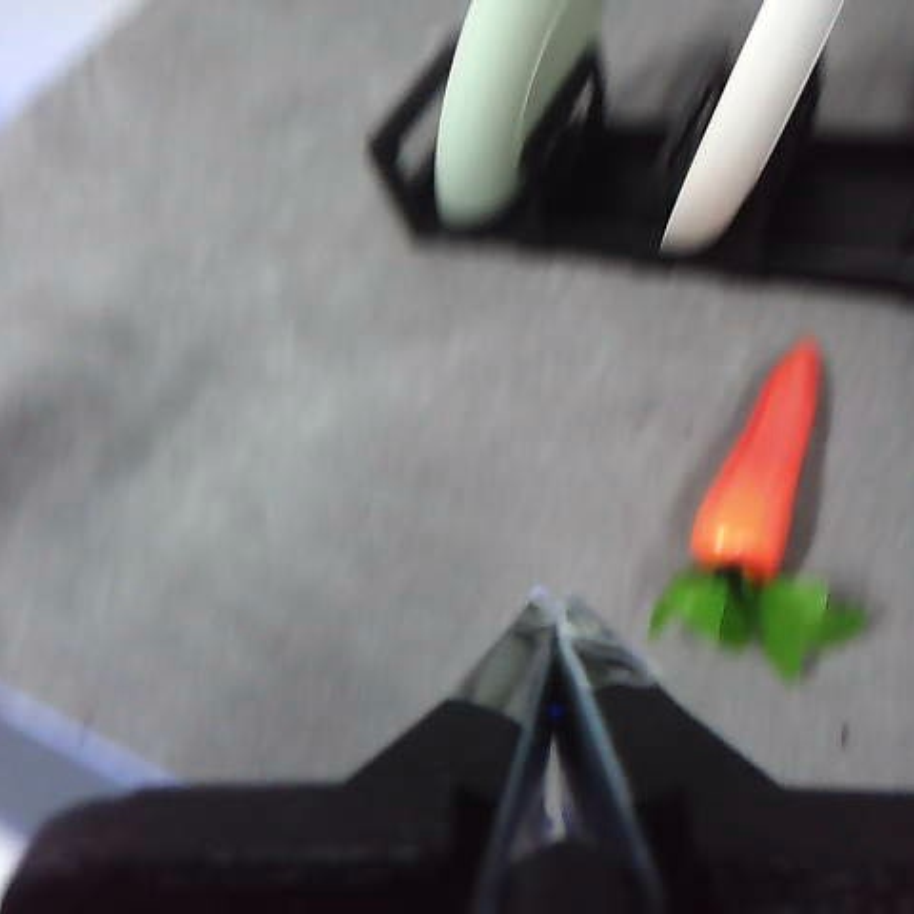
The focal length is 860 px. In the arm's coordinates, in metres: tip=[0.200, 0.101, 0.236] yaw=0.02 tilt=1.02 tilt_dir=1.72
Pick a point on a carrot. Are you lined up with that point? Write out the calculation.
Carrot: at (741, 528)
Spot straight below the gripper: (678, 893)
Gap right in the picture ≈ 0.040 m
Gap up in the picture ≈ 0.127 m
Picture right, in the arm's axes = (cos(yaw), sin(yaw)) = (cos(0.02), sin(0.02)) = (1.000, 0.020)
Picture up, in the arm's axes = (-sin(yaw), cos(yaw)) = (-0.020, 1.000)
Move = gap right × picture right + gap up × picture up = 0.040 × (1.000, 0.020) + 0.127 × (-0.020, 1.000) = (0.037, 0.128) m
Target = tip + move = (0.200, 0.101) + (0.037, 0.128) = (0.237, 0.229) m
Length of the move = √(0.037² + 0.128²) = 0.133 m
Lined up (within 0.02 m)? 0.133 ≥ 0.02, so no
